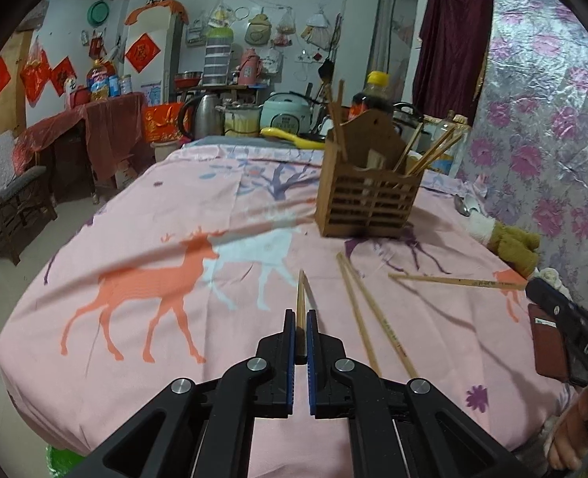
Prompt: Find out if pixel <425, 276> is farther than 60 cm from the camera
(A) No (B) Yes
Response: (A)

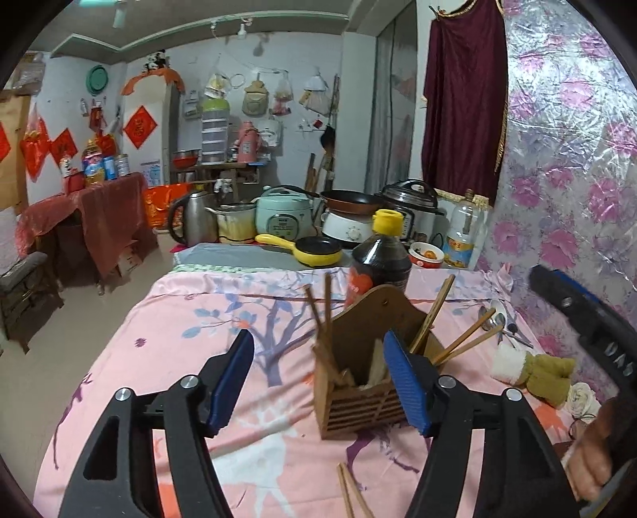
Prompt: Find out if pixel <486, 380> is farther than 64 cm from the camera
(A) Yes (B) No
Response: (B)

